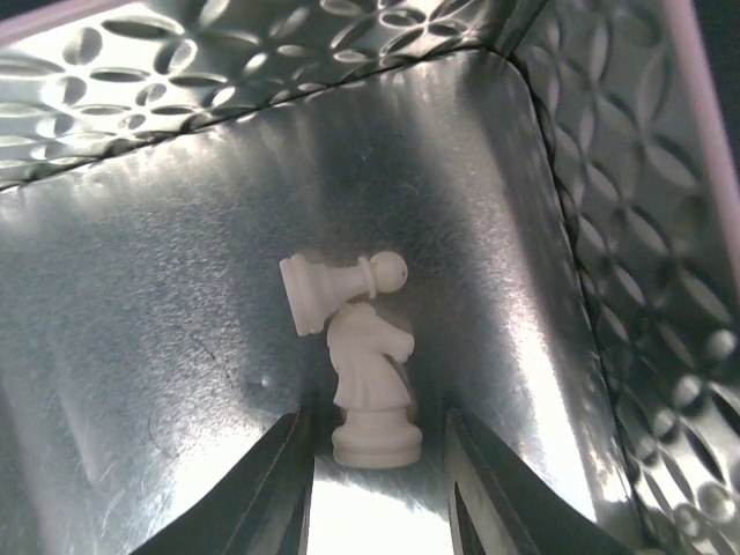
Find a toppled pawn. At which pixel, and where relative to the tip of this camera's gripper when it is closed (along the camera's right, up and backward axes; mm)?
(335,289), offset (-9, 31, 3)

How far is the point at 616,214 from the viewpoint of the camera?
0.072m

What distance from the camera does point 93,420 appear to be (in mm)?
101

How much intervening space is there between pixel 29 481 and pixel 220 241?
7.2 cm

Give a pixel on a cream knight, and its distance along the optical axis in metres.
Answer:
[372, 382], 0.089 metres

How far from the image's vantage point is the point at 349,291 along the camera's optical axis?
0.093 meters

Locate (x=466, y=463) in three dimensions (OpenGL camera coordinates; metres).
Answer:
(0.017, -0.031, -0.075)

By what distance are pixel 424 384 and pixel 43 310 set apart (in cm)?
8.6

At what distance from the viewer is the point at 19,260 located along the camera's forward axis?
9.9cm

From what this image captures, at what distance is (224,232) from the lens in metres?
0.097

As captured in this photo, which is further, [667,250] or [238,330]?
[238,330]

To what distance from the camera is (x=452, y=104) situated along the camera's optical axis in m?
0.093

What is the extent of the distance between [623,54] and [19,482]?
0.470 feet

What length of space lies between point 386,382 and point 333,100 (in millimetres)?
58

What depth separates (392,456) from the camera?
0.085 metres

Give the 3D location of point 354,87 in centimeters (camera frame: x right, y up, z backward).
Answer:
(-0.2, 4.0, -9.3)

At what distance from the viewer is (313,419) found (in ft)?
0.325
